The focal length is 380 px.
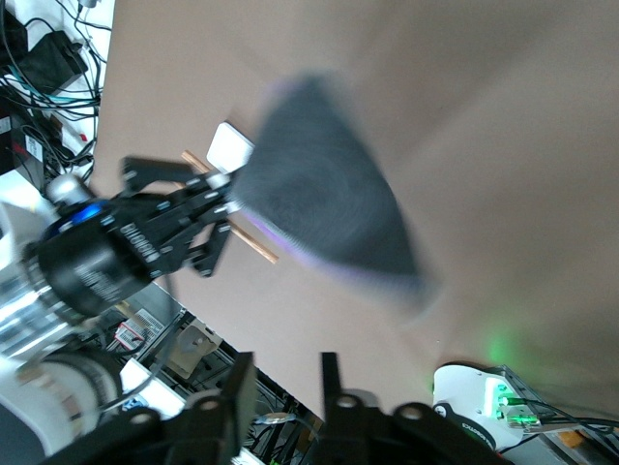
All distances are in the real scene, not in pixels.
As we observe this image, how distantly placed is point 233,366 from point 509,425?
759 millimetres

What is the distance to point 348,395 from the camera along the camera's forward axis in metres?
0.118

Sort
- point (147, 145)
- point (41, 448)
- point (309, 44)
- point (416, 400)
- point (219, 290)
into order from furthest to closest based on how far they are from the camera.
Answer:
1. point (219, 290)
2. point (416, 400)
3. point (147, 145)
4. point (309, 44)
5. point (41, 448)

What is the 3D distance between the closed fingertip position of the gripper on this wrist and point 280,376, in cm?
107.2

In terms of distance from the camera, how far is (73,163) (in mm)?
959

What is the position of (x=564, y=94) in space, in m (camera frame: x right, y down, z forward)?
(0.292, -0.161, 0.429)

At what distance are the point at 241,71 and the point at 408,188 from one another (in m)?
0.328

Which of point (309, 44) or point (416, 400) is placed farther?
point (416, 400)

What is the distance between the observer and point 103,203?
28.1 cm

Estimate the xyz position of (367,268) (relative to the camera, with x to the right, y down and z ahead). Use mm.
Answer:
(36, 22, 243)

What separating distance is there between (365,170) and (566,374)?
2.137 feet

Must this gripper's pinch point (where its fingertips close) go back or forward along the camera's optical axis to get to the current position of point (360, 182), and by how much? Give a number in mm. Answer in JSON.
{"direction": "forward", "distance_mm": 93}

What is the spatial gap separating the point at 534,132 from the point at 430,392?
0.647 metres

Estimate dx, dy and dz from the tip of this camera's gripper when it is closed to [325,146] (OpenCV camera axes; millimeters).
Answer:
(20, -119, 93)

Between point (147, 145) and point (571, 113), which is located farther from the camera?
point (147, 145)

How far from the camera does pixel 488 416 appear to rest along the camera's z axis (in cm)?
68.1

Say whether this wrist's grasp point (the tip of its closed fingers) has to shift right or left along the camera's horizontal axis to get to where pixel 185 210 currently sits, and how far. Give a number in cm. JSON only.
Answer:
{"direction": "left", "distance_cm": 8.6}

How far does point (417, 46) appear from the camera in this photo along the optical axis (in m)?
0.468

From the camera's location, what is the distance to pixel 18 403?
0.895 ft

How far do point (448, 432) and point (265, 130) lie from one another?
0.726ft

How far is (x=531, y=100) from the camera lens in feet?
1.465

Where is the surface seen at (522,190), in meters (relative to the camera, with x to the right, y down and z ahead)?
(0.291, -0.060, 0.512)

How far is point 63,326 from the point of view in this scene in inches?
10.76

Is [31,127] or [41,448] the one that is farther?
[31,127]

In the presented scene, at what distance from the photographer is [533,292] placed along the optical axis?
23.57 inches

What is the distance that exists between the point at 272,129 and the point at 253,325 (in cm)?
86.8

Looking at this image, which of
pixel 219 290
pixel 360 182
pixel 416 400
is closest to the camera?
pixel 360 182
